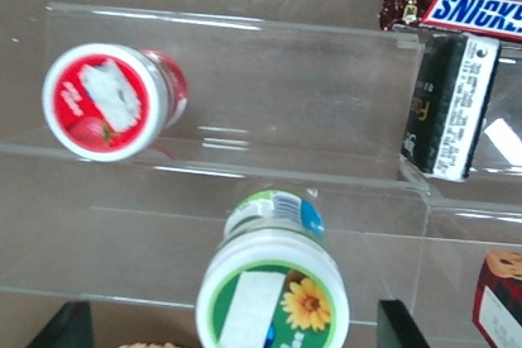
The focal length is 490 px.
The green gum seen at (273, 315) within 50 millimetres of the fingers' ends? yes
